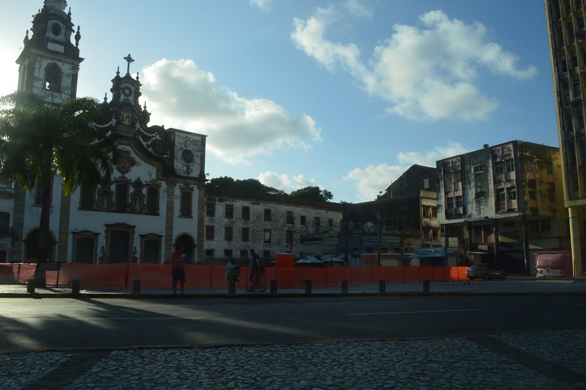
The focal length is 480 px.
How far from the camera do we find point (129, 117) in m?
43.5

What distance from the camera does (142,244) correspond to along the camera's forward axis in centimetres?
4184

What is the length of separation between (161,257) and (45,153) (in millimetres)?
20643

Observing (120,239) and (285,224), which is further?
(285,224)

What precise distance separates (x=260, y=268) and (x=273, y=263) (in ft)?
97.0

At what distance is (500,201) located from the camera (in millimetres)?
50781

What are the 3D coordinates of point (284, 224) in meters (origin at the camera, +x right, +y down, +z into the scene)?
(-1.09, 3.65, 58.50)

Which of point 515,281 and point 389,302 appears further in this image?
point 515,281

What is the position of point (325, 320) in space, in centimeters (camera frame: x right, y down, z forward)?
(69, 264, 1005)

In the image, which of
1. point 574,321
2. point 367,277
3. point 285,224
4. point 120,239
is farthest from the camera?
point 285,224

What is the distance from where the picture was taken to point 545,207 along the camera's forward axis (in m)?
49.4

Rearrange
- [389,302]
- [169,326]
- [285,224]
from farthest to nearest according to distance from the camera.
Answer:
[285,224] > [389,302] > [169,326]

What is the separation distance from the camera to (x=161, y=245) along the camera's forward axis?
42906 millimetres

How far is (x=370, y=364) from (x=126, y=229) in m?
38.4

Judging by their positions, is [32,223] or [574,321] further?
[32,223]

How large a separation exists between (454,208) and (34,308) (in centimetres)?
5080

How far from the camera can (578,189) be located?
43.0 meters

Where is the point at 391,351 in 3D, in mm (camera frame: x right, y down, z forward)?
(1338, 2137, 6504)

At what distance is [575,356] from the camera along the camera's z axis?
21.4 feet

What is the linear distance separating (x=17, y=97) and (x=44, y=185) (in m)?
4.40

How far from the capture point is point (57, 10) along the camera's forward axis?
44625 mm

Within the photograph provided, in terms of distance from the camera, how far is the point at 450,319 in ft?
34.2

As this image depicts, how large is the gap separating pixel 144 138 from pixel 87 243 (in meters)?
10.9
